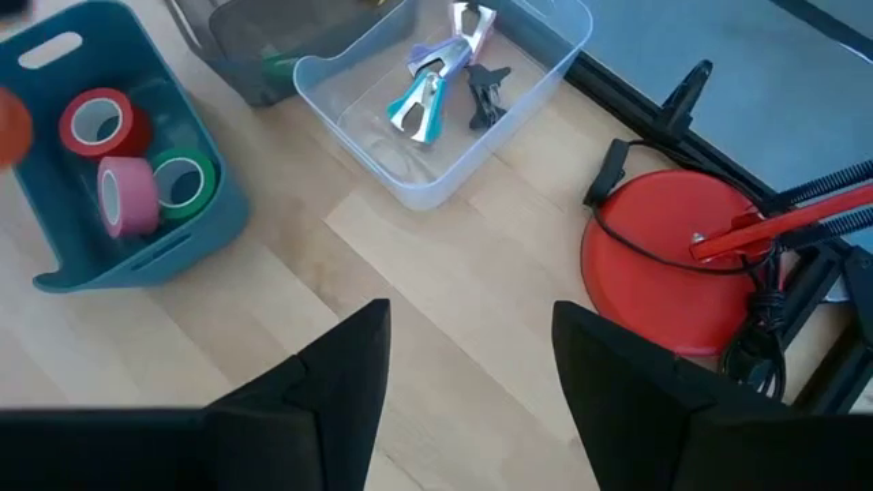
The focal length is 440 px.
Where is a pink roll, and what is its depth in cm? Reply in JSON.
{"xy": [123, 194], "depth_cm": 32.3}
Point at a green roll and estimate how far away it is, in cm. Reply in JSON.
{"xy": [183, 184], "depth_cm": 37.8}
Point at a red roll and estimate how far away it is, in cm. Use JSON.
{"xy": [94, 123], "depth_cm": 37.6}
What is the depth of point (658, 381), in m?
0.066
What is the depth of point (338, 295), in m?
0.358
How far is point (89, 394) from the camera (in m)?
0.342
